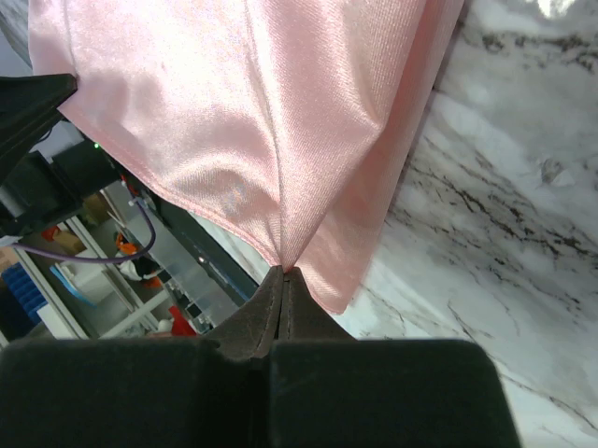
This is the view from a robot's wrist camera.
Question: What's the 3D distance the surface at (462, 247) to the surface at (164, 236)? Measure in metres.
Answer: About 0.538 m apart.

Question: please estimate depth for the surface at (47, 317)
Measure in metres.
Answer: About 2.005 m from the camera.

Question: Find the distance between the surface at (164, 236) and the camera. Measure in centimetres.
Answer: Approximately 58.8 cm.

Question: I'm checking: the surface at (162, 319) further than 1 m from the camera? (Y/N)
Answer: Y

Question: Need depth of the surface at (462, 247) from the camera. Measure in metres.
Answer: It's 0.125 m away.

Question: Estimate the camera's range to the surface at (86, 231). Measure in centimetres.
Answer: Somewhere near 222.0 cm.

